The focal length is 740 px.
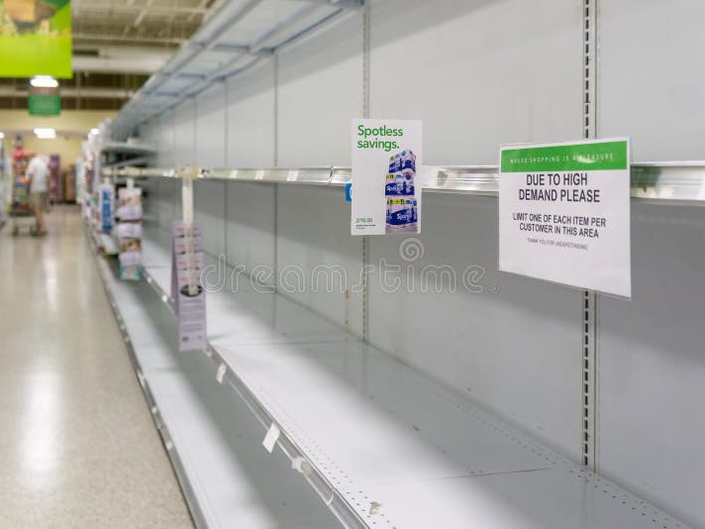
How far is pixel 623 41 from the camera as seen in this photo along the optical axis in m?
1.49

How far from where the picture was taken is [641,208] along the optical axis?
1.47m

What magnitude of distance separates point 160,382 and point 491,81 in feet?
11.1

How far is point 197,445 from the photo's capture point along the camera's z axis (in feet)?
11.9

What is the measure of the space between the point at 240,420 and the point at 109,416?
0.92 metres

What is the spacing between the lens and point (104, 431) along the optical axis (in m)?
4.11

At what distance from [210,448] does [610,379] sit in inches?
96.3

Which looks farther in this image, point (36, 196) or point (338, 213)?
point (36, 196)

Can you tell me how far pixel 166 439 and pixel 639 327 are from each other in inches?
114

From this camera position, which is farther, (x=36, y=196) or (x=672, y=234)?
(x=36, y=196)

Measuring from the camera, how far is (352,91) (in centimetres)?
301

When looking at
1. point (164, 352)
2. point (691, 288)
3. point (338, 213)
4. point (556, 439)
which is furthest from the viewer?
point (164, 352)

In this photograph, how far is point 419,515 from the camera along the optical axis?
158 cm

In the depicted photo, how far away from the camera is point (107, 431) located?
4.12m

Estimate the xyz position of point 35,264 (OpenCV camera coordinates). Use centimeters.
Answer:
(-484, 1, 1128)

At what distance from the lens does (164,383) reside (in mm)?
4667

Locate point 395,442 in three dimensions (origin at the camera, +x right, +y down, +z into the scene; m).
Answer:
(0.12, 0.48, 1.99)

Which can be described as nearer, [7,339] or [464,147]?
[464,147]

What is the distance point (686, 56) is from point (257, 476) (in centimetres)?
254

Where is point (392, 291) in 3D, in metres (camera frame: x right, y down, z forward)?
(0.15, 0.10, 2.72)

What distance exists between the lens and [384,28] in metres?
2.66

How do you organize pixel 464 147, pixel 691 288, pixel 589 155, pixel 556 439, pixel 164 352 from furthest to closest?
pixel 164 352 → pixel 464 147 → pixel 556 439 → pixel 691 288 → pixel 589 155

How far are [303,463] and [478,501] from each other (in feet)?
1.57
